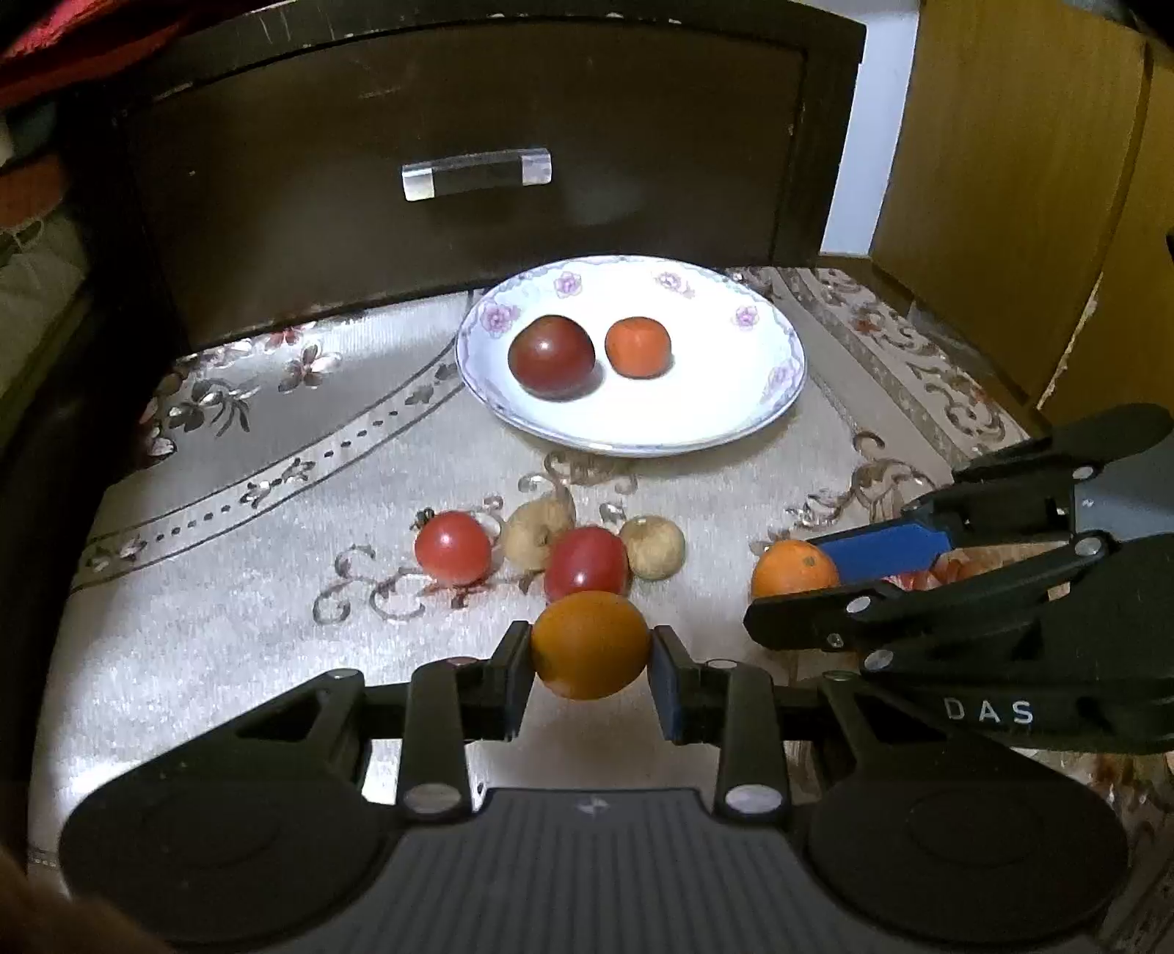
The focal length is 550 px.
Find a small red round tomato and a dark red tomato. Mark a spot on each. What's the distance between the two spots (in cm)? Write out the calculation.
Small red round tomato: at (454, 548), depth ≈ 20.0 cm
Dark red tomato: at (588, 558), depth ≈ 19.1 cm
Offset in the image plane ≈ 5.0 cm
Depth offset = 20.0 - 19.1 = 0.9 cm
Total distance = sqrt(offset in the image plane^2 + depth offset^2) = sqrt(5.0^2 + 0.9^2) = 5.1 cm
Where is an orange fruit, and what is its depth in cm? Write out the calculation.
Location: (588, 641)
Edge pixels: (570, 595), (609, 694)
Apparent size = sqrt((609 - 570)^2 + (694 - 595)^2) = 106 px
Actual size ≈ 2.8 cm
Distance = focal length * actual size / apparent size = 550 * 2.8 / 106 = 14.5 cm
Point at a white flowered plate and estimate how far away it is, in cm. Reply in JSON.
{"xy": [739, 365], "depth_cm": 29.2}
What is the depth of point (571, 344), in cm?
25.7
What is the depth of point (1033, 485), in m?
0.124
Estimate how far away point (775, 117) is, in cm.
29.6
